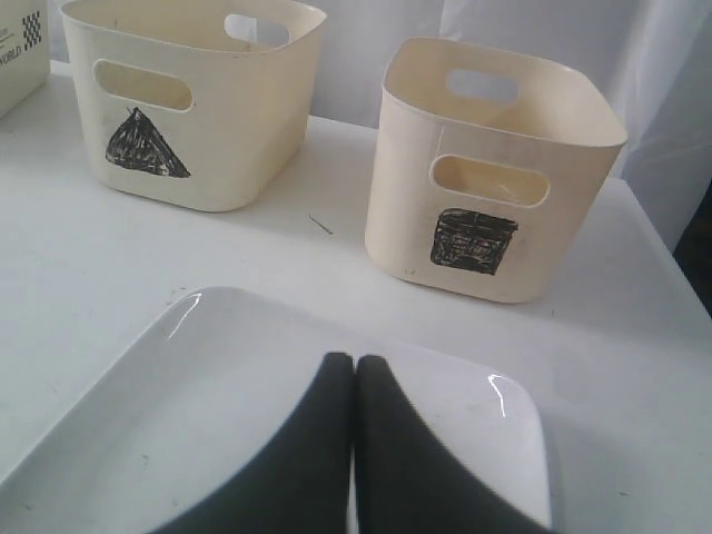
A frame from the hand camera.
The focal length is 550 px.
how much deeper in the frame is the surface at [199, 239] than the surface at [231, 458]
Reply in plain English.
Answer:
17.2 centimetres.
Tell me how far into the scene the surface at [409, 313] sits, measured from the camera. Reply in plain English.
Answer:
42.8 centimetres or so.
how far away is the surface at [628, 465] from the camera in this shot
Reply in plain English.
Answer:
I'd say 33.7 centimetres.
